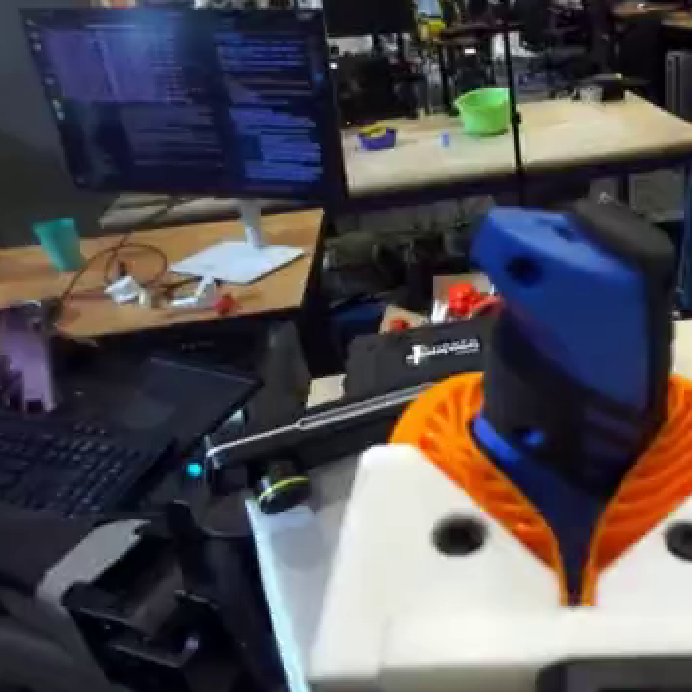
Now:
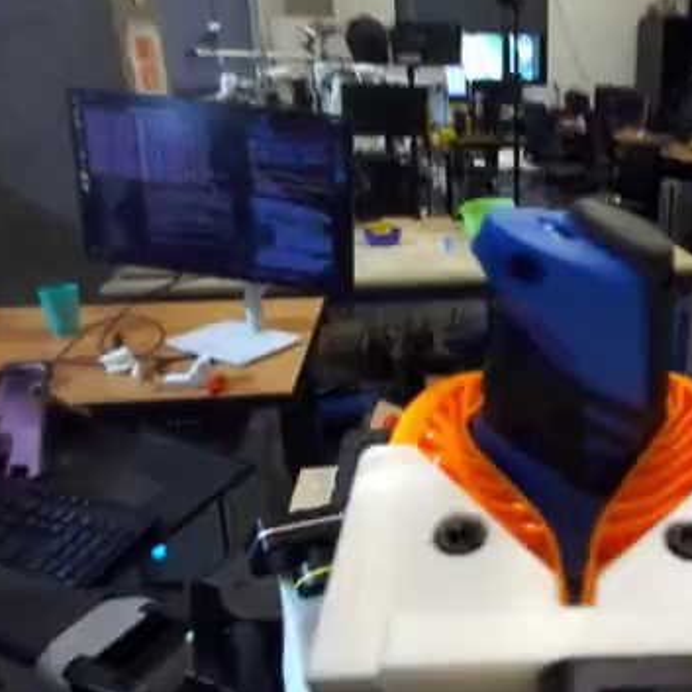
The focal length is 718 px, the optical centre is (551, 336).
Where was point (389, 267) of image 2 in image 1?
[386, 171]
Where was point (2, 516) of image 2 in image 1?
[23, 451]
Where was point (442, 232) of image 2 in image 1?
[439, 129]
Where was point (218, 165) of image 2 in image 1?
[190, 78]
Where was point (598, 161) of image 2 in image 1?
[598, 40]
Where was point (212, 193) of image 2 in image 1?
[189, 108]
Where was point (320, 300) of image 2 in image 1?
[319, 212]
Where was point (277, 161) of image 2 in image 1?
[249, 67]
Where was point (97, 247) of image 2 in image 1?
[82, 178]
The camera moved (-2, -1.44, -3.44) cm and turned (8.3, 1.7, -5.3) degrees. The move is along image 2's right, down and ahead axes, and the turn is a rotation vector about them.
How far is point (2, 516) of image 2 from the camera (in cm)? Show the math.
Same point in image 1: (23, 451)
Lens distortion: small
With the camera's turn undone = (23, 451) rotated by (-8.3, -1.7, 5.3) degrees = (-41, 511)
Shift in x = -41 - 2 = -43 px
Pixels from centre = -41 - 551 = -592 px
Depth = (focal length · move right - pixels from centre · move ahead) / shift = (718 · (-2) - (-592) · (-3.44)) / (-43) = (-1436 - 2036.48) / (-43) = -3472.48 / (-43) = 80.8 cm
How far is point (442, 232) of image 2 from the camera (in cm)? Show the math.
Same point in image 1: (439, 129)
Lens distortion: small
With the camera's turn undone = (439, 129) rotated by (-8.3, -1.7, 5.3) degrees = (435, 227)
Shift in x = 435 - 442 = -7 px, too small to triangulate
Estimated depth ≈ 269.4 cm
